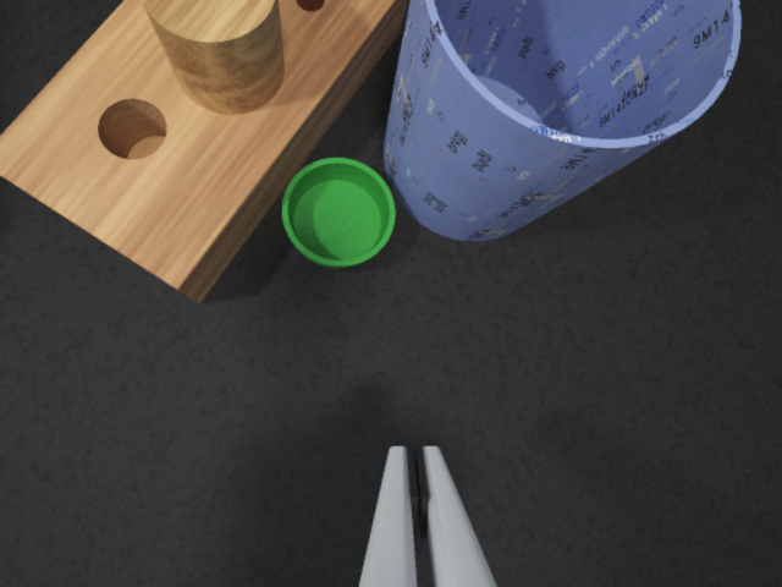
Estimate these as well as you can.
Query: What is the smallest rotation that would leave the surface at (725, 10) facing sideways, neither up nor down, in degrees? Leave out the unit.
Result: 1
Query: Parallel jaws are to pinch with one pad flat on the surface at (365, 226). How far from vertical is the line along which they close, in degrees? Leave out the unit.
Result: 0
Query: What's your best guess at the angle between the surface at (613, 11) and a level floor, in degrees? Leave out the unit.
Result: 88
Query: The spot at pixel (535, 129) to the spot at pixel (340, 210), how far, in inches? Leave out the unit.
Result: 5.0
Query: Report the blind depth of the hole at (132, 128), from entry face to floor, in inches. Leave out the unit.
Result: 1.3
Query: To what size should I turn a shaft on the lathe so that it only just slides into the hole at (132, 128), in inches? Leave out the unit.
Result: 1.0
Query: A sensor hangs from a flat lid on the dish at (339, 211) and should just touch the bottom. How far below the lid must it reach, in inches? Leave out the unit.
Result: 0.6
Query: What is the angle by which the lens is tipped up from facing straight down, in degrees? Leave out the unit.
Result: 13
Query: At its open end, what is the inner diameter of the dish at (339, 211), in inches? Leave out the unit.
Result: 1.8
